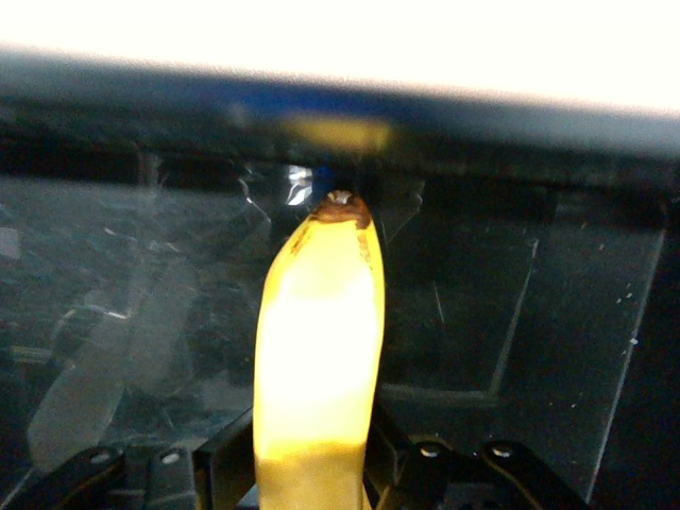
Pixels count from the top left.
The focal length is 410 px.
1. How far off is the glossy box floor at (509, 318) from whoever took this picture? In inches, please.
The estimated depth of the glossy box floor at (509, 318) from the camera is 6 inches.
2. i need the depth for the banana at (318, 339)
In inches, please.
Looking through the camera, the banana at (318, 339) is about 4 inches away.
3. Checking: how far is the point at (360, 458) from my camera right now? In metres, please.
The point at (360, 458) lies at roughly 0.11 metres from the camera.
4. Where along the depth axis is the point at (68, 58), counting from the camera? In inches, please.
The camera is separated from the point at (68, 58) by 3 inches.
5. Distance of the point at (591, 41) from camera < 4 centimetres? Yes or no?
No
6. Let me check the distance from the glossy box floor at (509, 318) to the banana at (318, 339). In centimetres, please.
The glossy box floor at (509, 318) and the banana at (318, 339) are 8 centimetres apart.
